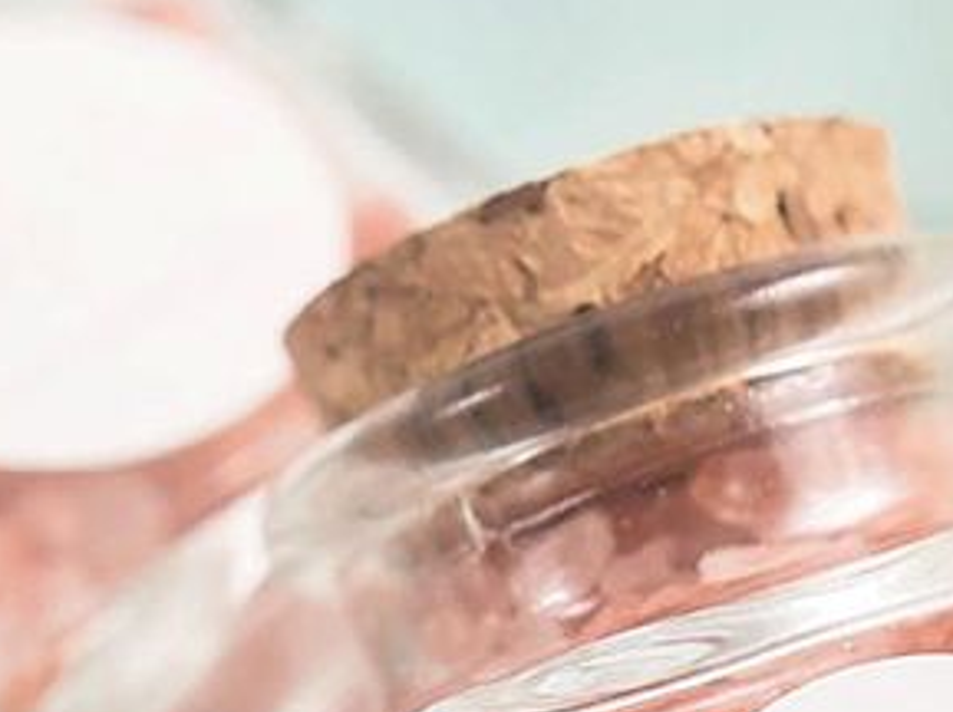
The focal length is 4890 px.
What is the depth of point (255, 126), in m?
0.295
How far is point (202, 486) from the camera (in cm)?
28.2
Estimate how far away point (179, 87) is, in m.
0.296
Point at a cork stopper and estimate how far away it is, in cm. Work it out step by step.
Pixel: (591, 252)
Endpoints: (295, 351), (888, 140)
Span in pixels = sqrt((888 - 295)^2 + (351 - 140)^2) = 629 px
Real span ≈ 3.2 cm
Distance = focal length * real span / span in pixels = 4890 * 3.2 / 629 = 24.9 cm
